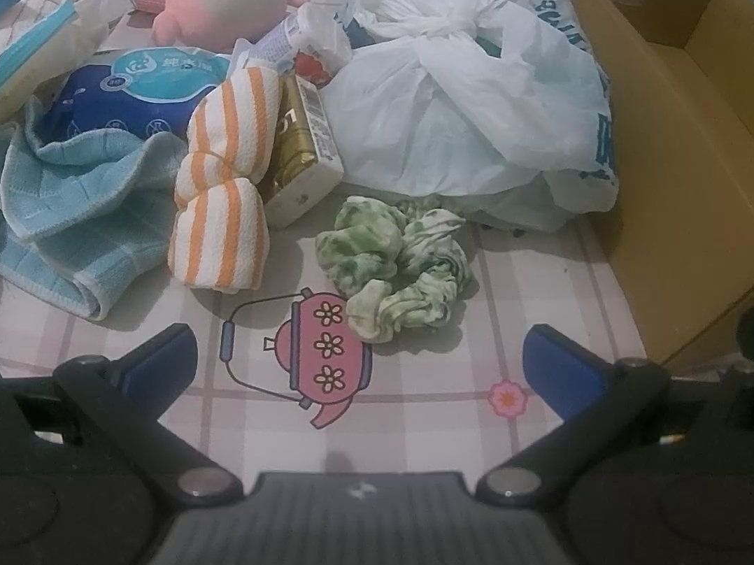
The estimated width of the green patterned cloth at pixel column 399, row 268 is 7.6cm.
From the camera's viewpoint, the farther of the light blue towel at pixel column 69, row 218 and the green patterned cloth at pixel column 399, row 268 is the green patterned cloth.
